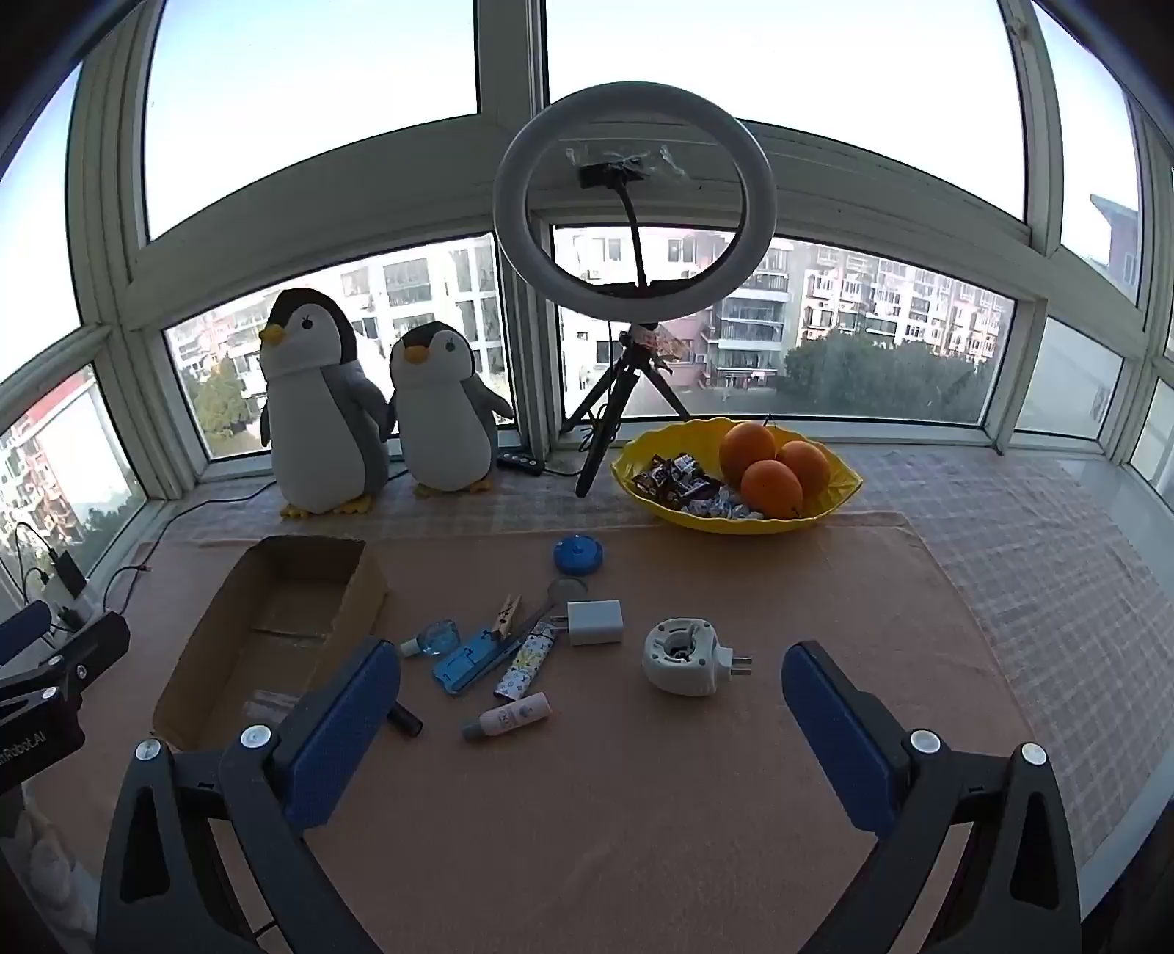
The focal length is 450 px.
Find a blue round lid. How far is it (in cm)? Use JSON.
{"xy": [579, 555], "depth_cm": 45.6}
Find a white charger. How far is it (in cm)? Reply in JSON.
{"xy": [596, 623], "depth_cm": 37.6}
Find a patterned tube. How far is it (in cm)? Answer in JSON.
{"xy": [525, 660], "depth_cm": 36.3}
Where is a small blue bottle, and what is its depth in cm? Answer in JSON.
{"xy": [434, 637], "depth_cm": 38.2}
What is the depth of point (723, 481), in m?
0.579
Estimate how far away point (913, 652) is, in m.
0.340
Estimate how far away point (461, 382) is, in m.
0.502
